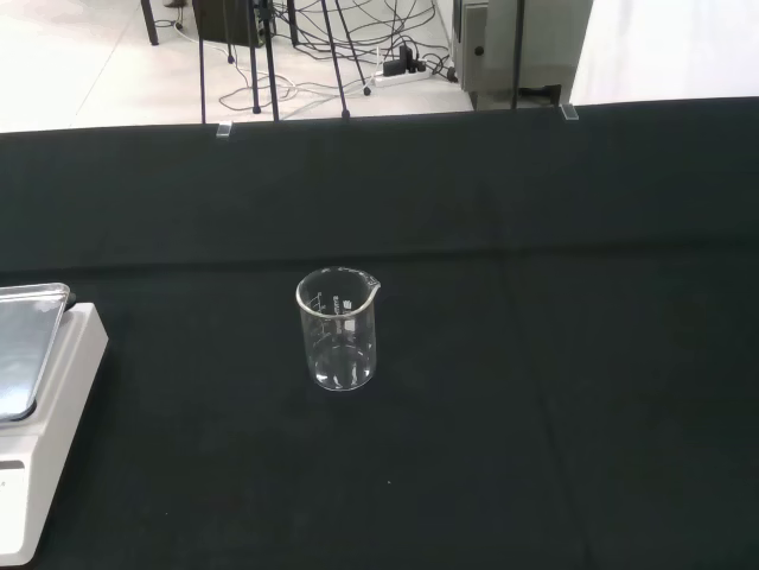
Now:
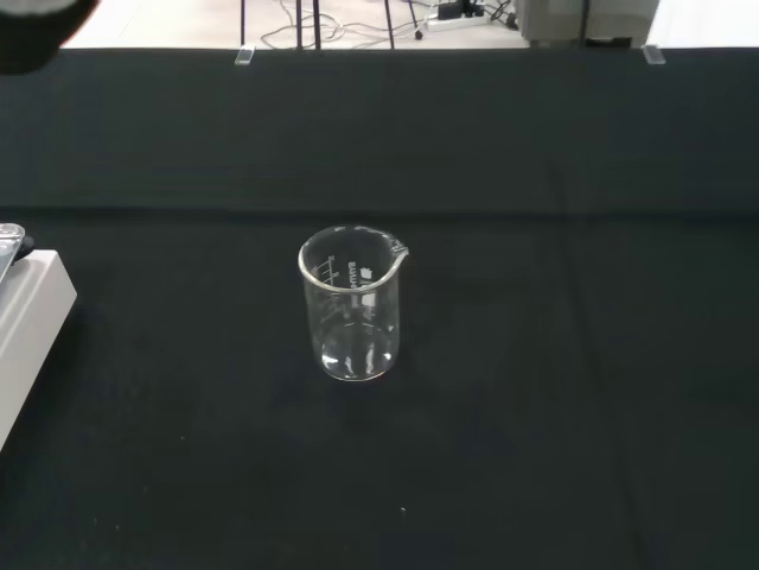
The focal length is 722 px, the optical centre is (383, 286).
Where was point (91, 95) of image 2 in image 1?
[94, 171]
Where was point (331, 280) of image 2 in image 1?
[320, 311]
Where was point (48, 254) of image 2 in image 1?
[86, 306]
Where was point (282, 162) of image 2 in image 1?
[266, 219]
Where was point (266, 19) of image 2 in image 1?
[222, 82]
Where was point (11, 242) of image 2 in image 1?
[57, 298]
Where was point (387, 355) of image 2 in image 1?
[366, 370]
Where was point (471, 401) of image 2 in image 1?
[436, 400]
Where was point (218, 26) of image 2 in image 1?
[177, 91]
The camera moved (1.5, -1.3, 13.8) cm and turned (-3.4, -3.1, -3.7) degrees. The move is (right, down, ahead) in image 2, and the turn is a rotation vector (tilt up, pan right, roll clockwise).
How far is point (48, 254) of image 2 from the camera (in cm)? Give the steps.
Same point in image 1: (86, 306)
Lens distortion: small
With the camera's turn undone = (86, 306) rotated by (3.4, 3.1, 3.7) degrees = (131, 246)
Disparity in x = 131 - 48 = 83 px
Pixels from centre = 131 - 383 = -252 px
Depth = (focal length * move right - pixels from centre * move ahead) / disparity = (722 * 1.5 - (-252) * 13.8) / 83 = (1083 - (-3477.6)) / 83 = 4560.6 / 83 = 54.9 cm
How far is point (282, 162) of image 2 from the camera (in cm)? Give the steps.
Same point in image 1: (266, 219)
Lens distortion: small
With the camera's turn undone = (266, 219) rotated by (3.4, 3.1, 3.7) degrees = (311, 170)
Disparity in x = 311 - 282 = 29 px
Pixels from centre = 311 - 383 = -72 px
Depth = (focal length * move right - pixels from centre * move ahead) / disparity = (722 * 1.5 - (-72) * 13.8) / 29 = (1083 - (-993.6)) / 29 = 2076.6 / 29 = 71.6 cm
